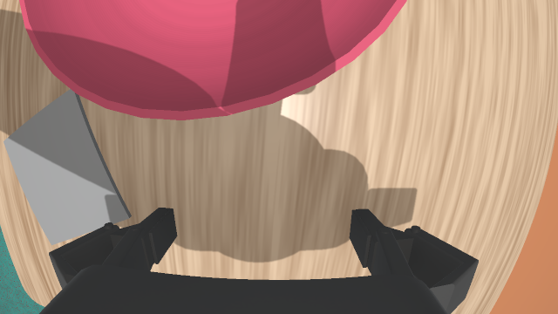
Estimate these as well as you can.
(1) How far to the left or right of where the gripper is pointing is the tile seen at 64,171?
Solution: Just about 4.6 inches to the left.
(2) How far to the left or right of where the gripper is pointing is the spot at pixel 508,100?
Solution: Just about 6.1 inches to the right.
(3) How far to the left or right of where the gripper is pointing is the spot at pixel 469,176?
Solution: Just about 5.0 inches to the right.
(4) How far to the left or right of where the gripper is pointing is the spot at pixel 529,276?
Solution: Just about 10.1 inches to the right.
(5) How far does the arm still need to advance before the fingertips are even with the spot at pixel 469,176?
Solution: I'd say 0.3 inches.
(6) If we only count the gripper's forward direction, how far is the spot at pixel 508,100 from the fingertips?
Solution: Looks like 0.3 inches.
